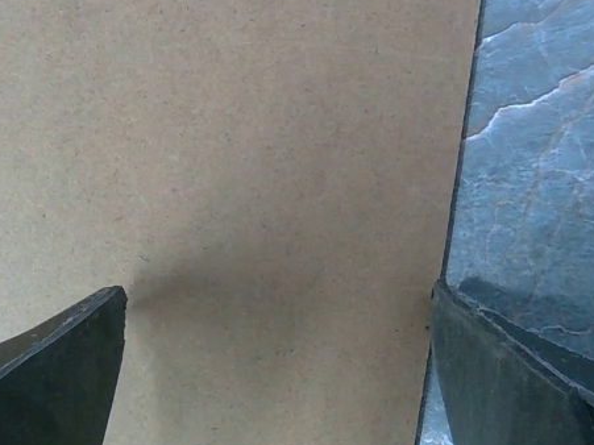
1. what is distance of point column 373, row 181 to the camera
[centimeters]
~16.1 cm
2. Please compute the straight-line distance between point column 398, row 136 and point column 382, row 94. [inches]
~0.5 in
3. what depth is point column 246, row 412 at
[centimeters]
~17.0 cm
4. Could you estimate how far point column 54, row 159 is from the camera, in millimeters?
~189 mm
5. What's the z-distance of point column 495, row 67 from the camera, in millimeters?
~149 mm
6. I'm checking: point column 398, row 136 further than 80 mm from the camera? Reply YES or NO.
YES
